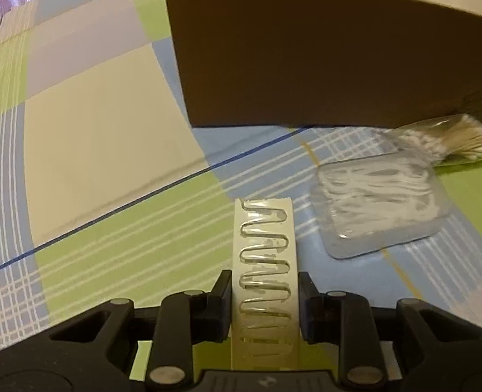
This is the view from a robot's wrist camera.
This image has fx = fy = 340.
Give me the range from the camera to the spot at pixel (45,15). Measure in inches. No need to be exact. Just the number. 15
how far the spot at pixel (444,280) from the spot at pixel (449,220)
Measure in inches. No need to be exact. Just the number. 2
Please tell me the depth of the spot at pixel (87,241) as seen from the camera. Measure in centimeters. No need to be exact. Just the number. 22
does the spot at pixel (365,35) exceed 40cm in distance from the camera no
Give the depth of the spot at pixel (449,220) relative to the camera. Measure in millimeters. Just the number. 214
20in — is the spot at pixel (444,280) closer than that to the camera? yes
